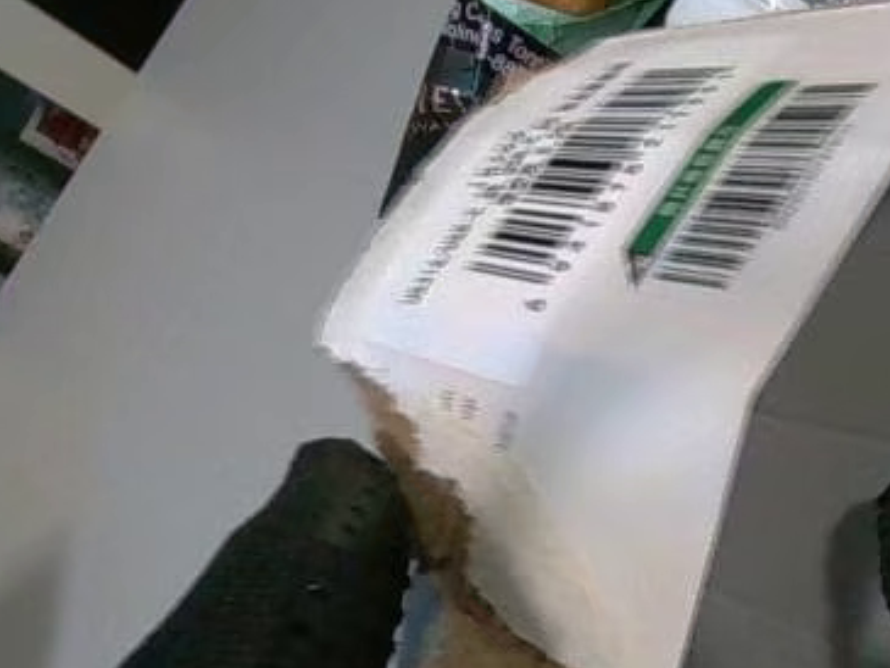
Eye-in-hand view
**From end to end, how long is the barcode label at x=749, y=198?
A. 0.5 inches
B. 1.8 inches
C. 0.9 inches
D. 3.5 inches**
C

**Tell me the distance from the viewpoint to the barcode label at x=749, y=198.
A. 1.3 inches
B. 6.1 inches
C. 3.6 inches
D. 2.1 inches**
C

